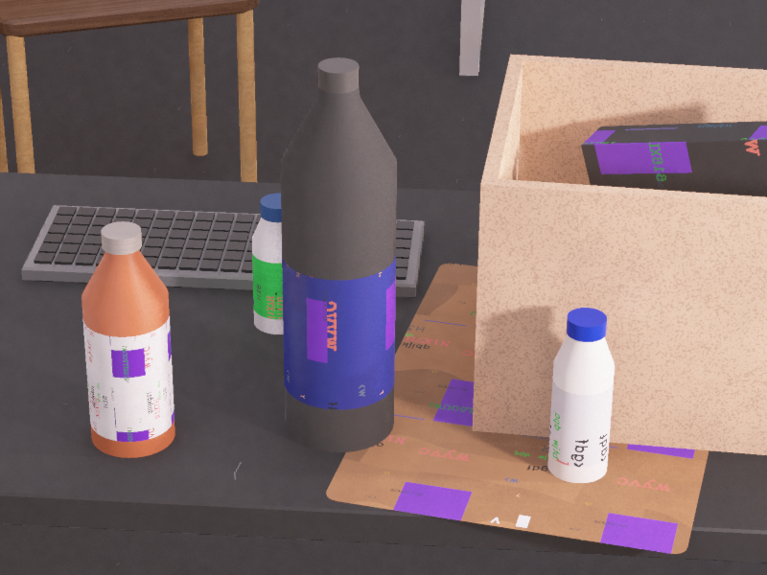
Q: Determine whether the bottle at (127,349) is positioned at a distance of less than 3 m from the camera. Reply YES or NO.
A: YES
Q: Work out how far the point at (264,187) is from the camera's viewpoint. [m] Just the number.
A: 2.03
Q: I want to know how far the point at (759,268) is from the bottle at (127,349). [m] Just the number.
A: 0.48
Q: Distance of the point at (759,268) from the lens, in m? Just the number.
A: 1.54
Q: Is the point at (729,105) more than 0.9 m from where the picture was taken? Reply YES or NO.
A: YES
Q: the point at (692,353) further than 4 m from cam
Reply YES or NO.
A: NO
